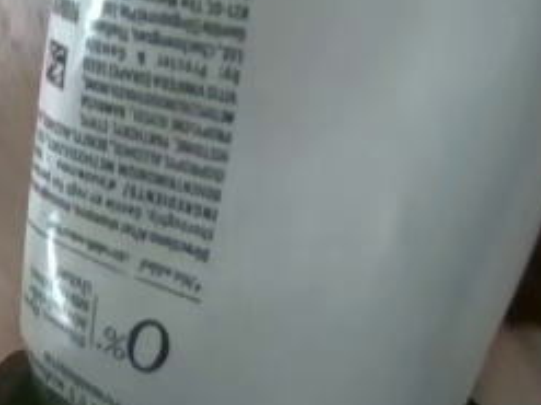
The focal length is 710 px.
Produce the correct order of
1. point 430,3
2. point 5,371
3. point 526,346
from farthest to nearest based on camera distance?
point 526,346 > point 5,371 > point 430,3

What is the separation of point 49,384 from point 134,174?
0.03 metres

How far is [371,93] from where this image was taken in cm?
6.3

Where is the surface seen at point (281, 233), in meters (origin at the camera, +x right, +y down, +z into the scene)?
(0.001, 0.003, 0.067)

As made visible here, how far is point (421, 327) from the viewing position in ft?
0.23

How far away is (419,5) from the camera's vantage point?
0.06 meters

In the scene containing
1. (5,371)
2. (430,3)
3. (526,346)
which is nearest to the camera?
(430,3)

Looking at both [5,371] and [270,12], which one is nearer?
[270,12]

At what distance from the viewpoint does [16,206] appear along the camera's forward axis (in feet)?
0.51

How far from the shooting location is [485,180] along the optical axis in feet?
0.21

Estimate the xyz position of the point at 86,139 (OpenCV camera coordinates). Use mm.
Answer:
(-19, -6, 71)

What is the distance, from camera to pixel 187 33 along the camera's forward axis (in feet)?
0.21

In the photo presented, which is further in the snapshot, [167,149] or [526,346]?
[526,346]

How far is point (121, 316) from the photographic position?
7.4 centimetres

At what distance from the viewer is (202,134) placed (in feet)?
0.22

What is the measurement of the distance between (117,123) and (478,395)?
0.07 metres

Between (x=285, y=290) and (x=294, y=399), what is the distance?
0.01 meters

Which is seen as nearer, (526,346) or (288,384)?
(288,384)

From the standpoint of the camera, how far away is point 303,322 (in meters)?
0.07

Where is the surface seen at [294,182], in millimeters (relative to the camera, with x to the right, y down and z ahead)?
(2, -2, 66)
